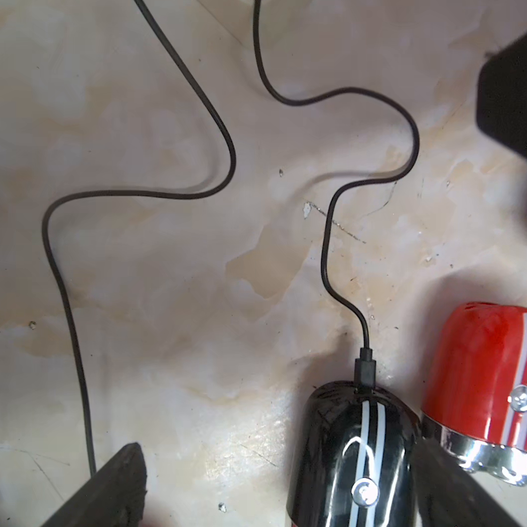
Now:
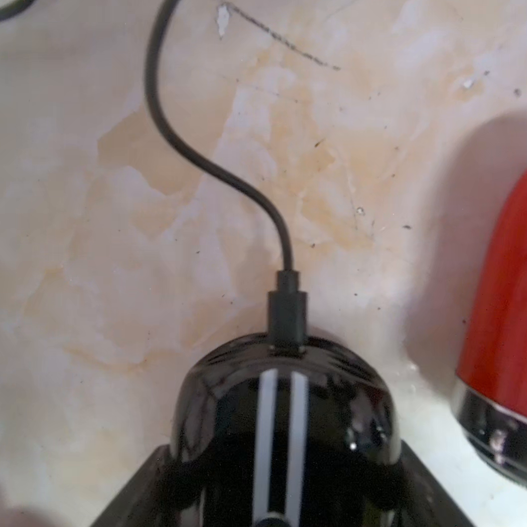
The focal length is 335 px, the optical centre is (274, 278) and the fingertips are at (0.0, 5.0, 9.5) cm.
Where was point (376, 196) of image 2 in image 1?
[381, 310]
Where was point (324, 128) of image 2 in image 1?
[356, 271]
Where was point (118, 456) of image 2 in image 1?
[209, 460]
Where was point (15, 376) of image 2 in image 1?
[145, 403]
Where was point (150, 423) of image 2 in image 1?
[235, 437]
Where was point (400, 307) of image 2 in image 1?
[391, 371]
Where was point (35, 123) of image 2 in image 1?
[188, 248]
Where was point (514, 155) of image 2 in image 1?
[450, 296]
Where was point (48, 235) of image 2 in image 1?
[185, 314]
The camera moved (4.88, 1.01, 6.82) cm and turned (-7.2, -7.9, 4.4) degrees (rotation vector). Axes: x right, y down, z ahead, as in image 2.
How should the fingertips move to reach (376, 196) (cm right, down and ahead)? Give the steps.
Match in image 1: (381, 310)
Lens distortion: small, but non-square pixels can throw off triangulation
Depth: about 9.1 cm
Right of the camera = (x - centre x) * depth / focal length = (376 - 274) * 9.1 / 335 = 2.8 cm
Down from the camera = (y - centre y) * depth / focal length = (196 - 278) * 9.1 / 335 = -2.2 cm
From the fingertips = (right, down, depth) - fingertips = (2.8, -2.2, 9.1) - (0.0, 5.0, 9.5) = (2.8, -7.2, -0.4) cm
If I closed now, would that point be between the fingertips? no
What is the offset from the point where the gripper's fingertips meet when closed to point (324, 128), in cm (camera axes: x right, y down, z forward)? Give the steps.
Match in image 1: (356, 271)
Lens distortion: small, but non-square pixels can throw off triangulation
Depth: about 9.0 cm
Right of the camera: about 1.3 cm
Down from the camera: about -3.8 cm
From the fingertips = (right, down, depth) - fingertips = (1.3, -3.8, 9.0) - (0.0, 5.0, 9.5) = (1.3, -8.8, -0.5) cm
If I closed now, would that point be between the fingertips? no
